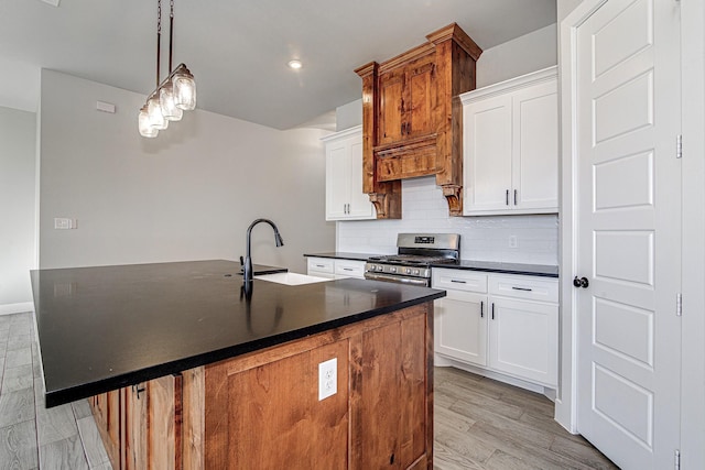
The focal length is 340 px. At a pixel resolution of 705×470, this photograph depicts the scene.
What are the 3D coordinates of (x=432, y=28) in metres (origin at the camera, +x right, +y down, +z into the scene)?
(0.67, -1.74, 2.89)

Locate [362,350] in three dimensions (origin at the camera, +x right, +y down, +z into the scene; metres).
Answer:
(0.04, 0.42, 1.25)

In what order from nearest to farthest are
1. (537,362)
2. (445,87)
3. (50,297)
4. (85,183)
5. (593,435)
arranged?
(50,297) < (593,435) < (537,362) < (445,87) < (85,183)

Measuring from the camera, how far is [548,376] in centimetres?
236

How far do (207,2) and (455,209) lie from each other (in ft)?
8.46

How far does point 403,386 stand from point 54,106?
14.5 feet

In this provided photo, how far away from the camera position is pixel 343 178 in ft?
14.0

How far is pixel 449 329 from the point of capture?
286cm

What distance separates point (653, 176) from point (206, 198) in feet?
15.5

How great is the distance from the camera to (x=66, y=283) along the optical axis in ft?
5.99

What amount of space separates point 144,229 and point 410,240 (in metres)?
3.22

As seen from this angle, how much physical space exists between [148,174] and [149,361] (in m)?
4.21

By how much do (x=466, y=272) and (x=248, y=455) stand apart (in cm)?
220

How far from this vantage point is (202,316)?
1.12 m

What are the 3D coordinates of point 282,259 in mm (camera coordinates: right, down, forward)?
(-1186, 411, 5824)

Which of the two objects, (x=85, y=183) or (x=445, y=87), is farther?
(x=85, y=183)

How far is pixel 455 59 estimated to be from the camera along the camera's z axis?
301cm

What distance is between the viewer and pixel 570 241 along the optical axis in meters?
2.06

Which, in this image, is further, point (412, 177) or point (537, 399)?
point (412, 177)

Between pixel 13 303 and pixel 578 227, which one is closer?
pixel 578 227

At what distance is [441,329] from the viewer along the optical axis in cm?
292

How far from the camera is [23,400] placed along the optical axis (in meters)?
2.42

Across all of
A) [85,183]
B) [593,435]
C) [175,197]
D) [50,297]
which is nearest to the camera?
[50,297]
